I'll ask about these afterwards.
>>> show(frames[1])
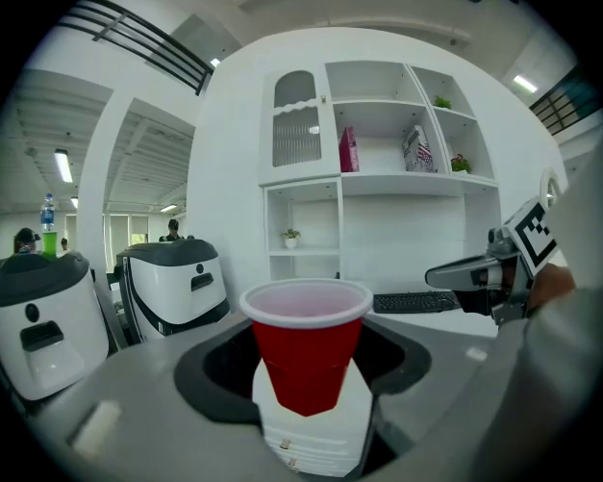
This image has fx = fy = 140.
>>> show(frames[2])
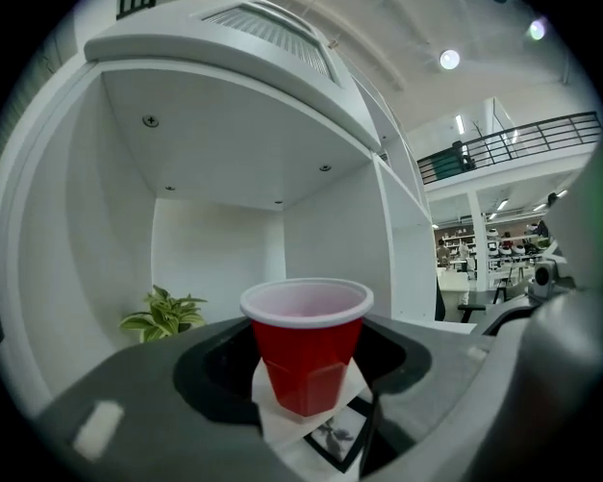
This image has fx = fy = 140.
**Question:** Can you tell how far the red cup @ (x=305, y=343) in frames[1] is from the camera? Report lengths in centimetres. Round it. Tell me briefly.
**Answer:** Close to 7 cm.

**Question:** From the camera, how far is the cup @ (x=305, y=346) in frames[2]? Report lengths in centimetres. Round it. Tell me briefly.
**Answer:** 5 cm or so.

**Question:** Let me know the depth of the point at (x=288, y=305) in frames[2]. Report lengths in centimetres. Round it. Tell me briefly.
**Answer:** Roughly 10 cm.

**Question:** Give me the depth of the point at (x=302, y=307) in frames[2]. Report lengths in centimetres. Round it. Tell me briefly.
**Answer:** Roughly 10 cm.

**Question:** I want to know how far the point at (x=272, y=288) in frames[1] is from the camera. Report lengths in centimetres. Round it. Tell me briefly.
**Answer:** I'd say 11 cm.

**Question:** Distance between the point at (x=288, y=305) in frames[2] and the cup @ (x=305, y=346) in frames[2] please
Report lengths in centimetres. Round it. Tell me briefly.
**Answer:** About 4 cm apart.

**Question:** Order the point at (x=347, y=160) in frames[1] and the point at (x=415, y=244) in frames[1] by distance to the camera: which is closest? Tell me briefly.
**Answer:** The point at (x=347, y=160) in frames[1], I think.

